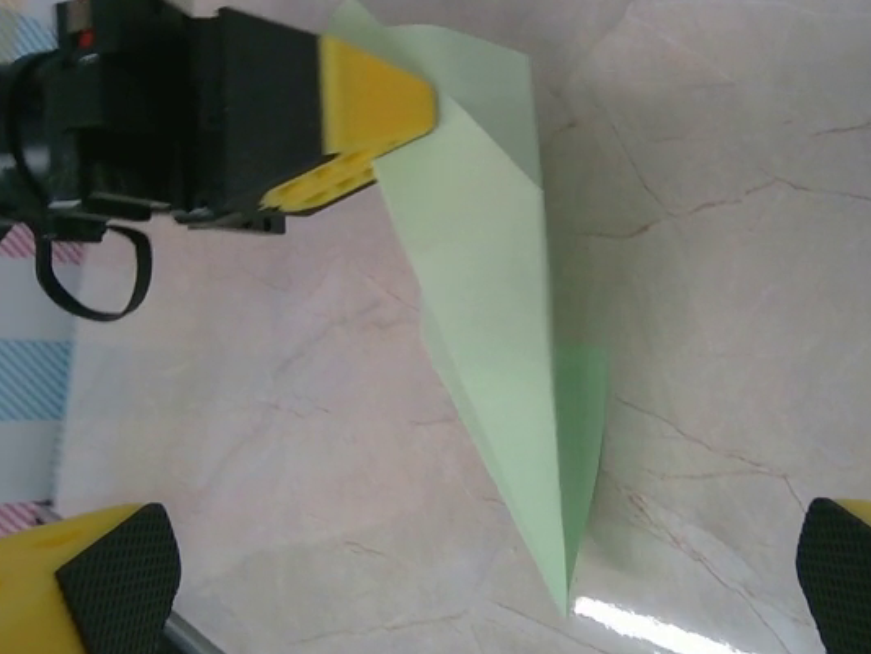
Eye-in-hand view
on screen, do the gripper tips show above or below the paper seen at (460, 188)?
Below.
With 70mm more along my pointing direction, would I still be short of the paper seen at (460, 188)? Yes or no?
Yes.
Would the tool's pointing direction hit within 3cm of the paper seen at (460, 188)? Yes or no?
Yes.
